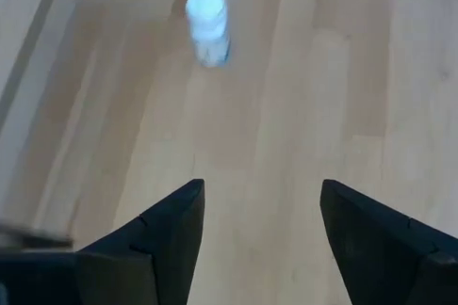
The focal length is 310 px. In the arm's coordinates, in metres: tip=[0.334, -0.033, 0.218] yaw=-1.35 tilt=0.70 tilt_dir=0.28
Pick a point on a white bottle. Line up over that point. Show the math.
White bottle: at (208, 24)
Where the gripper would land: (256, 236)
Error right in the image ≈ -0.045 m
Error up in the image ≈ 0.202 m
Image right, in the arm's axes = (cos(yaw), sin(yaw)) = (cos(-1.35), sin(-1.35)) = (0.219, -0.976)
Image up, in the arm's axes = (-sin(yaw), cos(yaw)) = (0.976, 0.219)
Move = error right · image right + error up · image up = -0.045 · (0.219, -0.976) + 0.202 · (0.976, 0.219) = (0.187, 0.088) m
Target = tip + move = (0.334, -0.033) + (0.187, 0.088) = (0.521, 0.055) m
Distance to move = √(0.187² + 0.088²) = 0.207 m
Lined up before the move (within 0.02 m)? 0.207 ≥ 0.02, so no
